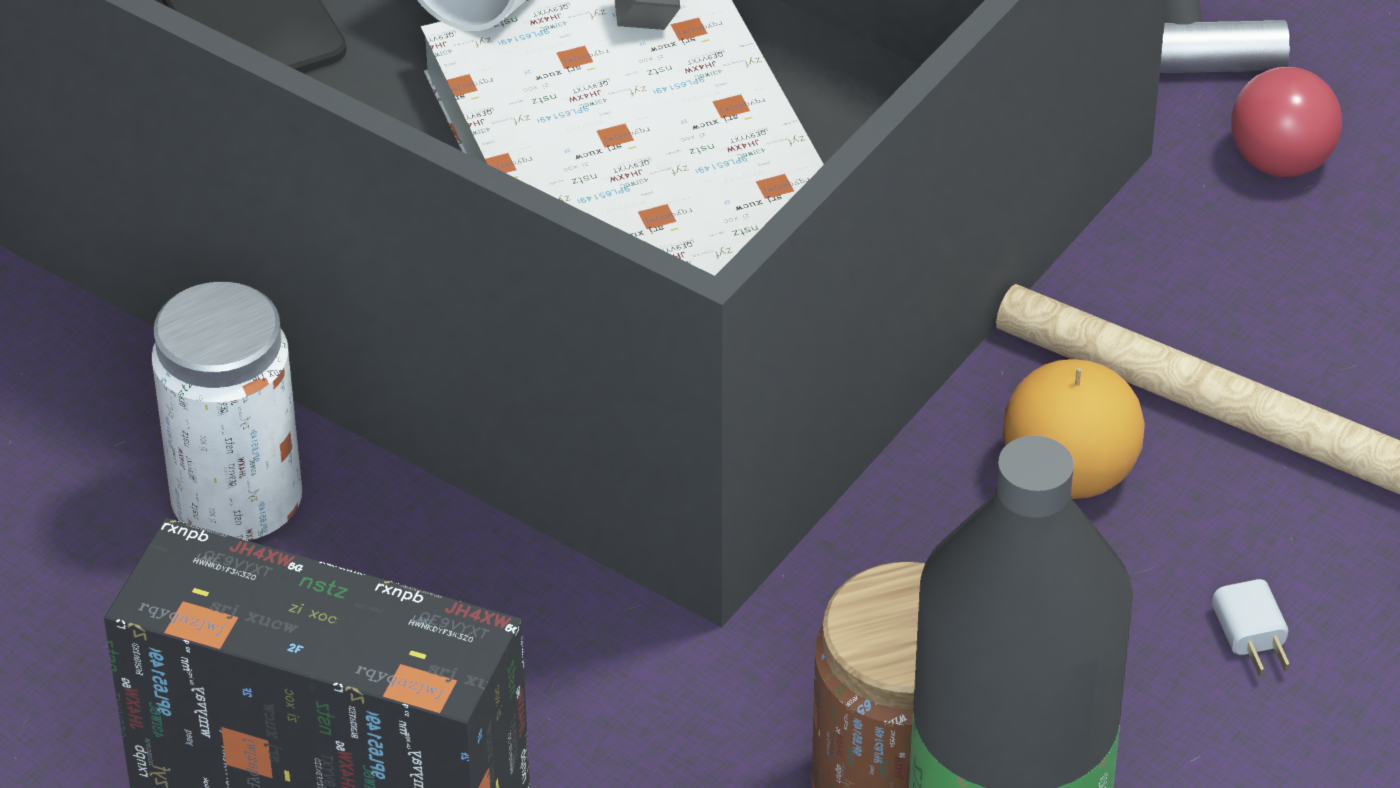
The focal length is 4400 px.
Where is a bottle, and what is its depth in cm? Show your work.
Location: (1021, 638)
Edge pixels: (918, 608), (1130, 620)
Span in the image = sqrt((1130 - 918)**2 + (620 - 608)**2) = 212 px
Real span ~ 8.7 cm
Depth = focal length * real span / span in the image = 4400 * 8.7 / 212 = 180.6 cm
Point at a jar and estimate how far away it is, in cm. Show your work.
Location: (226, 410)
Edge pixels: (160, 419), (293, 404)
Span in the image = sqrt((293 - 160)**2 + (419 - 404)**2) = 134 px
Real span ~ 6.3 cm
Depth = focal length * real span / span in the image = 4400 * 6.3 / 134 = 206.9 cm
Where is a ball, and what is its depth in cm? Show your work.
Location: (1286, 122)
Edge pixels: (1231, 122), (1341, 122)
Span in the image = 1341 - 1231 = 110 px
Real span ~ 5.7 cm
Depth = focal length * real span / span in the image = 4400 * 5.7 / 110 = 228.0 cm
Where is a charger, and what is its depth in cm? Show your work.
Location: (1251, 620)
Edge pixels: (1228, 641), (1282, 616)
Span in the image = sqrt((1282 - 1228)**2 + (641 - 616)**2) = 60 px
Real span ~ 2.9 cm
Depth = focal length * real span / span in the image = 4400 * 2.9 / 60 = 212.7 cm
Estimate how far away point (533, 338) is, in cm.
205.2
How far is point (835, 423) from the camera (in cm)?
212.0
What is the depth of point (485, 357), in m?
2.08
